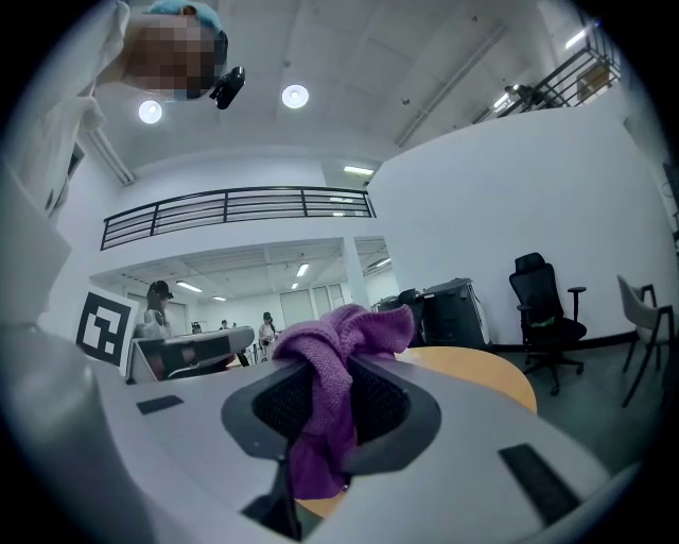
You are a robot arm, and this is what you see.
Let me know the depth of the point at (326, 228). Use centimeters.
Approximately 292 cm.
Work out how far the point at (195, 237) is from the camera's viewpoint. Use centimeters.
Approximately 212 cm.
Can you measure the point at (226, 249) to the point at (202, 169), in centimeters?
Approximately 219 cm.
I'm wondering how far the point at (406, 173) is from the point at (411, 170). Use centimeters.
Approximately 10 cm.
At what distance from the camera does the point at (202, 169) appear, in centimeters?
Approximately 249 cm.
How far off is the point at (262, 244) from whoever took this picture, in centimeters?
Approximately 253 cm.
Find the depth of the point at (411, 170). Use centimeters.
Approximately 228 cm.
